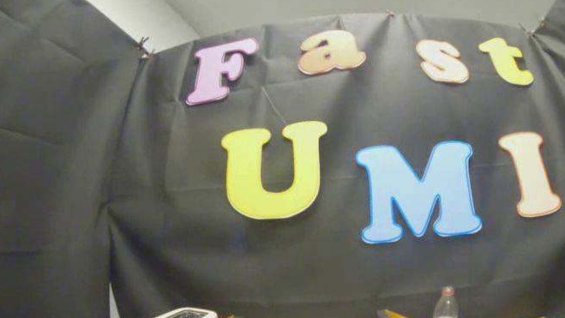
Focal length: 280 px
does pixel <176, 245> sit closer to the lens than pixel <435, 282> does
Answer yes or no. No
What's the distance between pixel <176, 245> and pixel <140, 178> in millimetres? 322
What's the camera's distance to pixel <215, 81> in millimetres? 1075
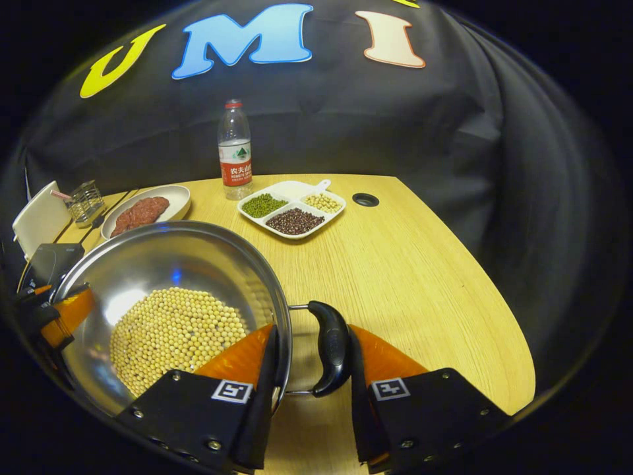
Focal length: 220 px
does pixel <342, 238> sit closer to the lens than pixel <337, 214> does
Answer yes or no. Yes
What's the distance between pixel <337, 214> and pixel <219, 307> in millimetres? 252
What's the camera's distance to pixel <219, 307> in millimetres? 195
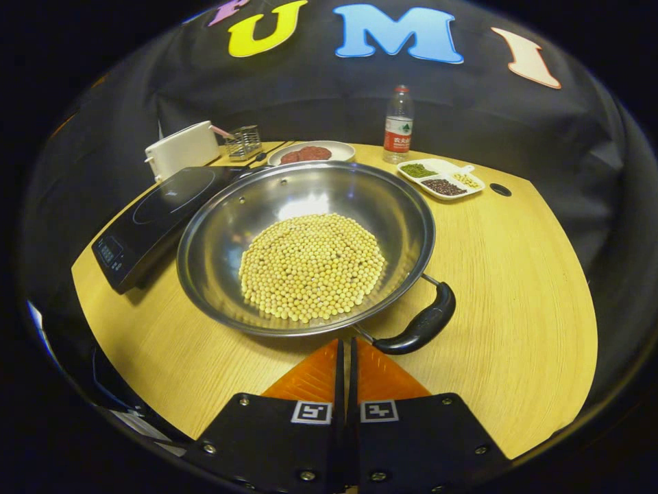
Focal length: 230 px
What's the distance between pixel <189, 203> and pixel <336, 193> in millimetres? 245
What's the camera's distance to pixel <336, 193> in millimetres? 298
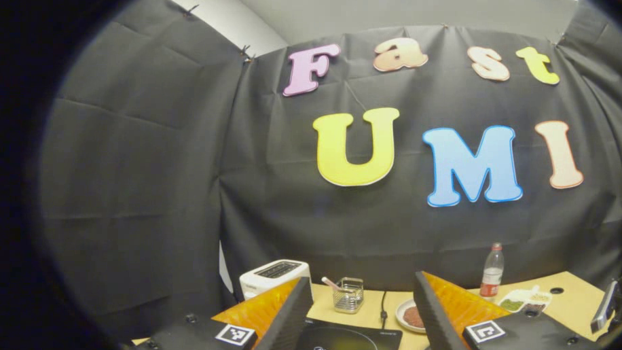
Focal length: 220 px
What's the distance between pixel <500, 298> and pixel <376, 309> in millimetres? 404
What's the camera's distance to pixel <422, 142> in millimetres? 679
